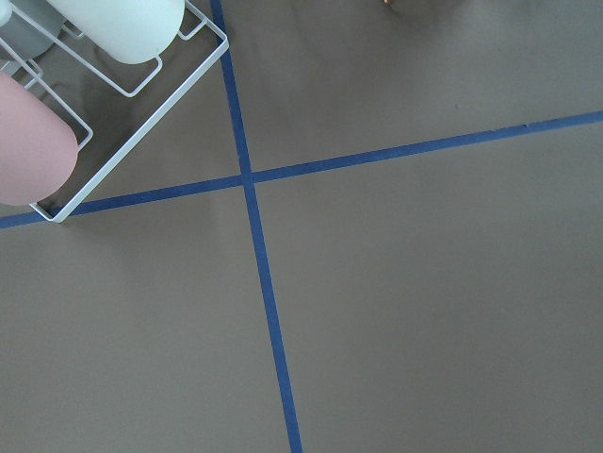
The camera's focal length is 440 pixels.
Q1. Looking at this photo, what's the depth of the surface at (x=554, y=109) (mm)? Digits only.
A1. 412

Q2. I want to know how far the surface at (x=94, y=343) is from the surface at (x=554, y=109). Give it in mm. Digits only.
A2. 469

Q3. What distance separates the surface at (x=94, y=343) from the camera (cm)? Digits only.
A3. 37.9

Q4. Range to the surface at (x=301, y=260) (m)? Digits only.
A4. 0.392

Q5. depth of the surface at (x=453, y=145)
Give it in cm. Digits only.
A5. 40.6

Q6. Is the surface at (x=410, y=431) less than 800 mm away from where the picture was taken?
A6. yep

